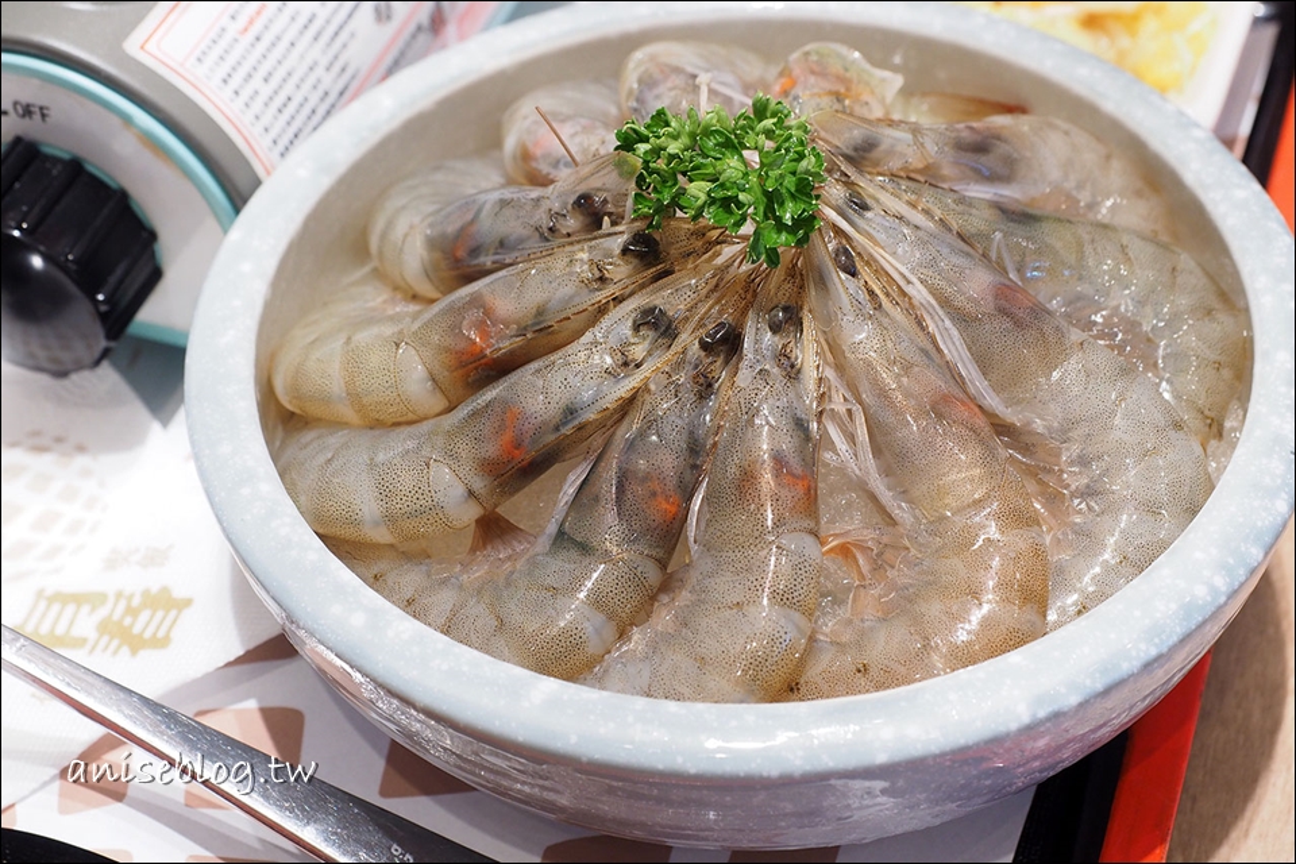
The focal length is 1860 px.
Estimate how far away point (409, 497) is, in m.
0.349
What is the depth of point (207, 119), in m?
0.411
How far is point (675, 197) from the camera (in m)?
0.350
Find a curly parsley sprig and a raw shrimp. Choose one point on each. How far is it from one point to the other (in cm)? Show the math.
Curly parsley sprig: at (731, 173), depth ≈ 34.0 cm
Raw shrimp: at (928, 497), depth ≈ 34.5 cm
Offset across the image ≈ 7.0 cm
Depth offset = 34.5 − 34.0 = 0.5 cm
Straight-line distance = √(offset across the image² + depth offset²) = √(7.0² + 0.5²) = 7.0 cm
